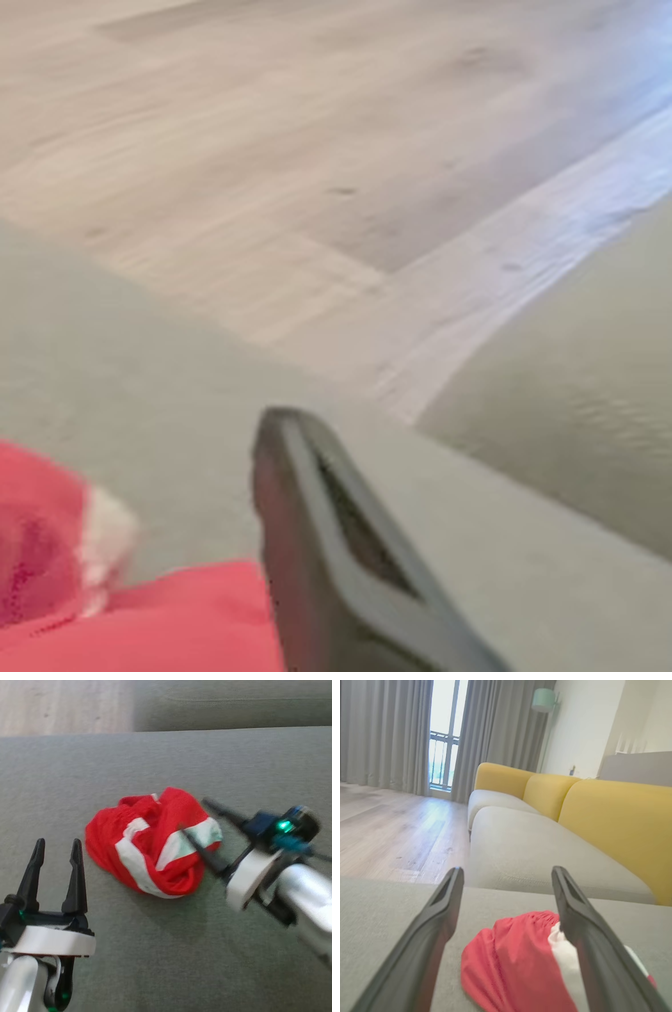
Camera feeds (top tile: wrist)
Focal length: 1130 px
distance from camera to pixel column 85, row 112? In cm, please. The depth is 149 cm.
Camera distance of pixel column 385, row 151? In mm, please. The depth is 1584 mm.
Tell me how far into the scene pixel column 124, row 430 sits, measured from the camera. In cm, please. I'd estimate 34 cm.
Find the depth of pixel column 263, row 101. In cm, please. I'd estimate 166 cm.
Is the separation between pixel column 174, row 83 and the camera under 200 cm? Yes.
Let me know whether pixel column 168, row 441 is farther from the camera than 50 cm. No.
